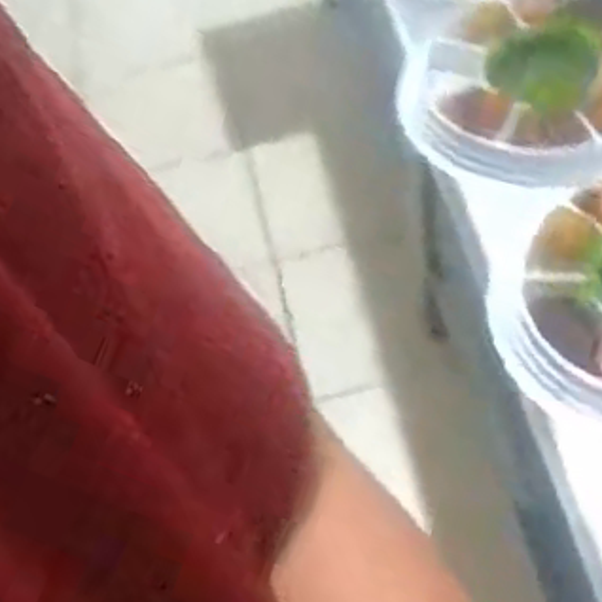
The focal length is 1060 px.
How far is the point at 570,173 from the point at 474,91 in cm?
11.3

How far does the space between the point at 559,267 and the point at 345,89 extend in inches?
59.52

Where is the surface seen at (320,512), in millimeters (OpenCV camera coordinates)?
(7, 65, 334)

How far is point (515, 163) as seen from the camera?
0.784m

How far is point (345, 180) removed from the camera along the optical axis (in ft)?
7.193

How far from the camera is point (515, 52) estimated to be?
845 millimetres

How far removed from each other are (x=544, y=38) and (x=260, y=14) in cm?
155.9

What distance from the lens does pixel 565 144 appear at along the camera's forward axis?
2.542 feet

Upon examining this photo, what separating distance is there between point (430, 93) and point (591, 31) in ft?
0.462

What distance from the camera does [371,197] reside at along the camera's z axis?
7.117ft

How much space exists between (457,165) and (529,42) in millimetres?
133

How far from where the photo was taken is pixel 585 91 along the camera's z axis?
78.0 cm

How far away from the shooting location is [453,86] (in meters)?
0.850

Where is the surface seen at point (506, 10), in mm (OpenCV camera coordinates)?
(176, -250, 880)

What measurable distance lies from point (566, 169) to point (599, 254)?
0.325 ft

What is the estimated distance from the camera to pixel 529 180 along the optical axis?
2.555 ft

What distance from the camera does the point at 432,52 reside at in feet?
2.893

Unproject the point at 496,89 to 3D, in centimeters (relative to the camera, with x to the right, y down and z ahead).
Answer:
(15.6, -16.9, 82.3)
